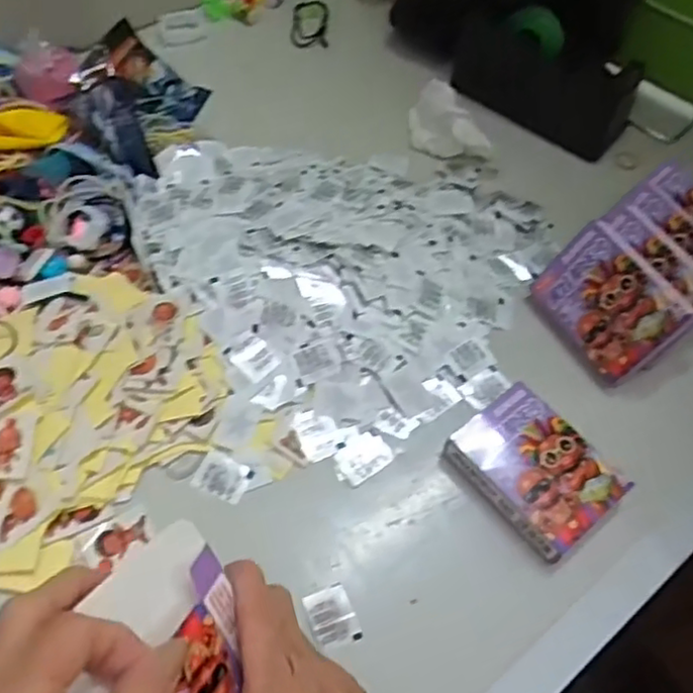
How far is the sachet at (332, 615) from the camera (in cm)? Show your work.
Endpoints: (321, 589), (342, 645)
Real size ≈ 3.2 cm
Apparent size = √((342 − 321)² + (645 − 589)²) = 60 px
Focal length ≈ 680 px
Distance from the camera = focal length × real size / apparent size = 680 × 3.2 / 60 = 36.3 cm
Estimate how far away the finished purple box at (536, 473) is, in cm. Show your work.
Endpoints: (476, 413), (590, 531)
Real size ≈ 9.8 cm
Apparent size = √((590 − 476)² + (531 − 413)²) = 164 px
Distance from the camera = focal length × real size / apparent size = 680 × 9.8 / 164 = 40.6 cm
